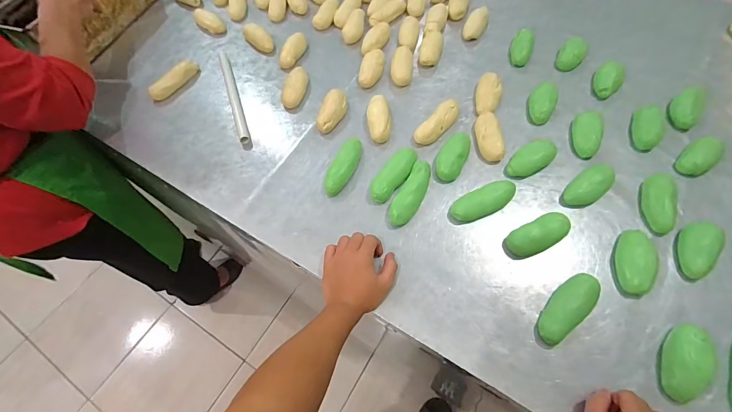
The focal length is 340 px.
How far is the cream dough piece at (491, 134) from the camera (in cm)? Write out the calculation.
Edge pixels: (483, 112), (495, 163)
True size ≈ 9.7 cm
Size in pixels = √((495 - 483)² + (163 - 112)²) = 52 px
Distance from the camera = focal length · true size / size in pixels = 340 · 9.7 / 52 = 63.4 cm
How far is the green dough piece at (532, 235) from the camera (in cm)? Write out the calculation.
Edge pixels: (505, 251), (569, 219)
True size ≈ 11.4 cm
Size in pixels = √((569 - 505)² + (251 - 219)²) = 72 px
Distance from the camera = focal length · true size / size in pixels = 340 · 11.4 / 72 = 53.8 cm
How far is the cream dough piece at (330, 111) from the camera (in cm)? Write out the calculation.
Edge pixels: (341, 89), (323, 134)
True size ≈ 9.7 cm
Size in pixels = √((341 - 323)² + (134 - 89)²) = 48 px
Distance from the camera = focal length · true size / size in pixels = 340 · 9.7 / 48 = 68.7 cm
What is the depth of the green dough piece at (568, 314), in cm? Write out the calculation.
Edge pixels: (595, 277), (539, 337)
True size ≈ 11.6 cm
Size in pixels = √((595 - 539)² + (337 - 277)²) = 82 px
Distance from the camera = focal length · true size / size in pixels = 340 · 11.6 / 82 = 48.1 cm
